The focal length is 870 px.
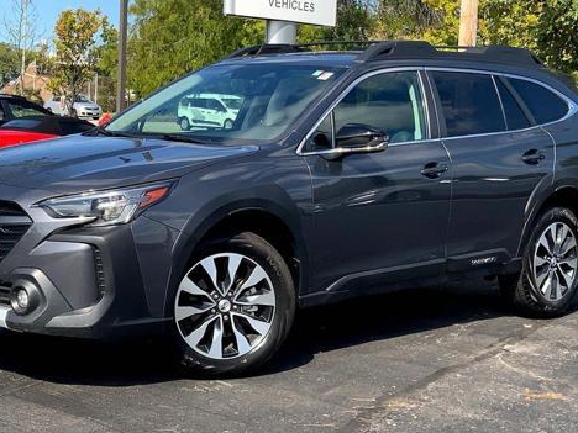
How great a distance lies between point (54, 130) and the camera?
13610 millimetres

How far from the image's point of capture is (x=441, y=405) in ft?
14.8

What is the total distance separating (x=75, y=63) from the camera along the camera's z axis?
50274mm

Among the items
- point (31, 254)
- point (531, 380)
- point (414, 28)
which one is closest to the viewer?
point (31, 254)

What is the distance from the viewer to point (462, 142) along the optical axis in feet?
19.2

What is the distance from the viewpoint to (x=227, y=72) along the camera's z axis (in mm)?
5940

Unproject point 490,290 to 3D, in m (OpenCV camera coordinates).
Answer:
(1.75, 0.64, 7.61)

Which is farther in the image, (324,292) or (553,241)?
(553,241)

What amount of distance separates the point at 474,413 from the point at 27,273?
7.64 feet

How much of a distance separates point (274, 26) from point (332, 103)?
8048mm

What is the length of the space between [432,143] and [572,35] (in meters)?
10.9

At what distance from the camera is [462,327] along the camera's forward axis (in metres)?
6.28

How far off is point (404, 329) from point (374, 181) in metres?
1.37

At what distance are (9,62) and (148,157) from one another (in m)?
63.6

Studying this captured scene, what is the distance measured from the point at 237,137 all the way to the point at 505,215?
2.09 m

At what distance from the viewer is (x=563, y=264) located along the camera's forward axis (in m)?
6.71

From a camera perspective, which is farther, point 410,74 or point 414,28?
point 414,28

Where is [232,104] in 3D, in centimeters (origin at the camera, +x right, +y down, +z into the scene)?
(-36, -72, 552)

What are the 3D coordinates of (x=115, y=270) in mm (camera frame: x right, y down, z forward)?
(-846, 265, 4225)

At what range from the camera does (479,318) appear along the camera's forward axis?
6.59 meters

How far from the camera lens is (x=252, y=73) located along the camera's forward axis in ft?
18.9

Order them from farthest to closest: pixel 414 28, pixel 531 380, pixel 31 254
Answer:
pixel 414 28
pixel 531 380
pixel 31 254
